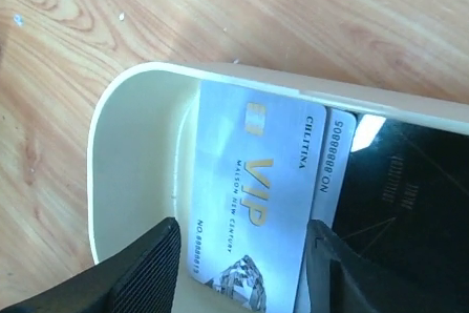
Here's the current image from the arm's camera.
Considering the silver VIP card at [251, 199] and the black card at [441, 206], the object closer to the gripper's fingertips is the silver VIP card.
To reach the horizontal middle of the picture, the beige oval tray at [136, 100] must slide right.
